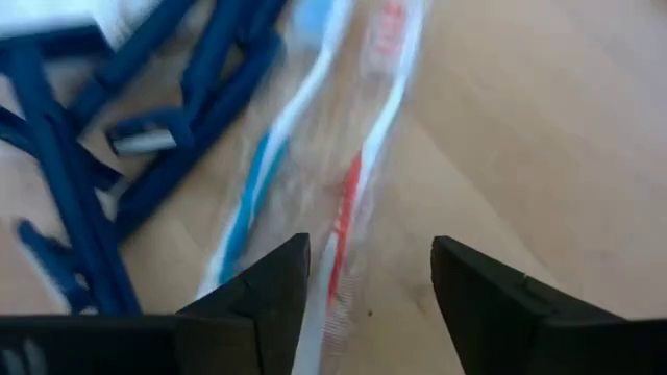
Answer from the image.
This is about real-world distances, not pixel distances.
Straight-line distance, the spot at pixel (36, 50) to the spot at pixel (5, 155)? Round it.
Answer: 4 centimetres
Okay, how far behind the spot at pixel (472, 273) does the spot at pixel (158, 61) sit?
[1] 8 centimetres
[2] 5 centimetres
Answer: 2
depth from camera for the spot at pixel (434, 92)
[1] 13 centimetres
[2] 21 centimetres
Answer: 1
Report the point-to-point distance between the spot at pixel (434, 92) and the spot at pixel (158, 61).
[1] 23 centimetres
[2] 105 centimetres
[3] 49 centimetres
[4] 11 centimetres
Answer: 4
